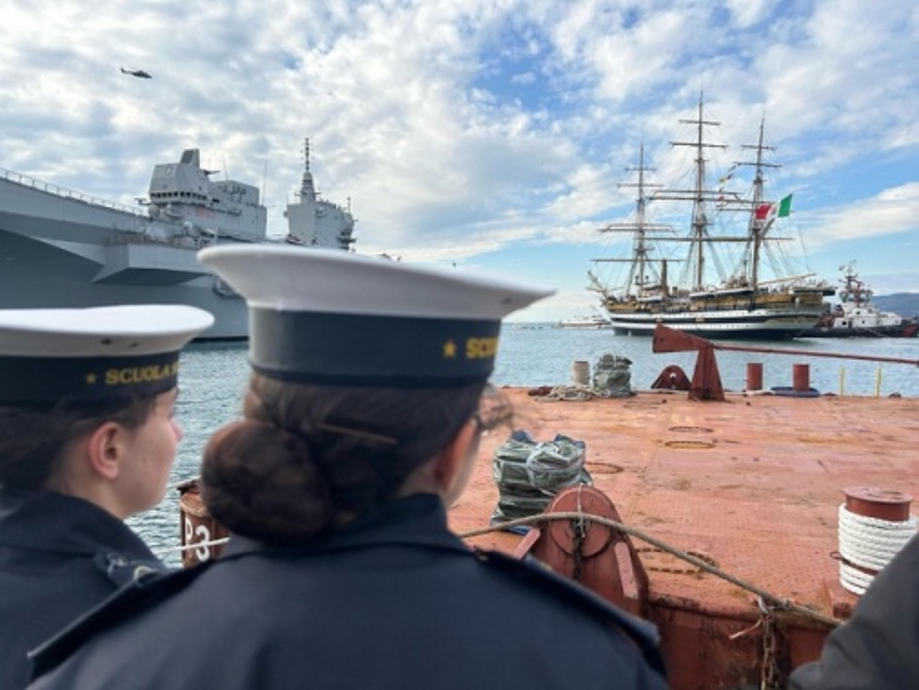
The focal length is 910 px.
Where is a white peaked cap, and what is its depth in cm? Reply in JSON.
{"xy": [365, 315], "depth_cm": 68.6}
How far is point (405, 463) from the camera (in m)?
0.67
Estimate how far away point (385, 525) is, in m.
0.66
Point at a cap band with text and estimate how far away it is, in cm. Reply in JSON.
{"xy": [371, 349], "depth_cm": 67.7}
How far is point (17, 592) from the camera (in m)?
0.85
